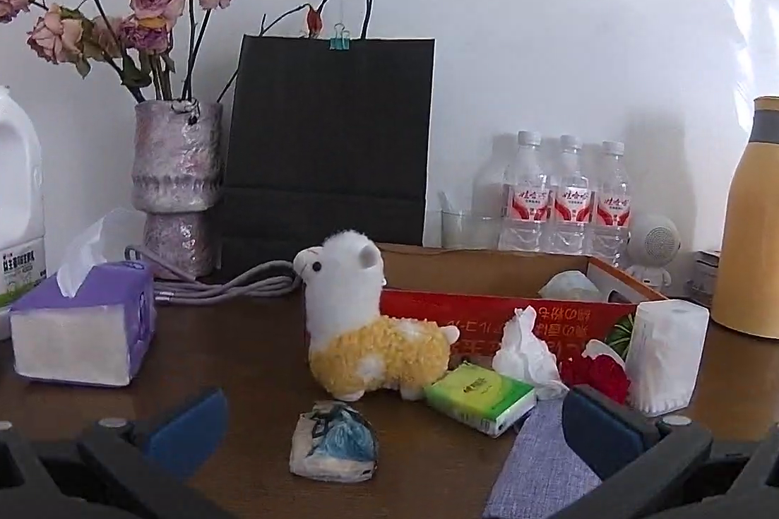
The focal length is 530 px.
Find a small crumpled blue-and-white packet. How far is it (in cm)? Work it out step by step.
Location: (335, 441)
Opposite edges: (292, 437), (378, 447)
Span in pixels = √((378 − 292)² + (447 − 437)²) = 87 px
Real span ≈ 5.0 cm
Depth = focal length × real span ÷ span in pixels = 530 × 5.0 ÷ 87 = 30.5 cm
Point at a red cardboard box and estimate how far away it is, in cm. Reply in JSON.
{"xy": [469, 313], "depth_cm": 39.5}
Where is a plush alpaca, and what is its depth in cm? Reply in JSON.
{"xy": [363, 332], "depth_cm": 36.4}
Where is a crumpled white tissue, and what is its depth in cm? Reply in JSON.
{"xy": [529, 349], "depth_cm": 38.0}
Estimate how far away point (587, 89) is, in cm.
71.5
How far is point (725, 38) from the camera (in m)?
0.689
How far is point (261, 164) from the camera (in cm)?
63.2
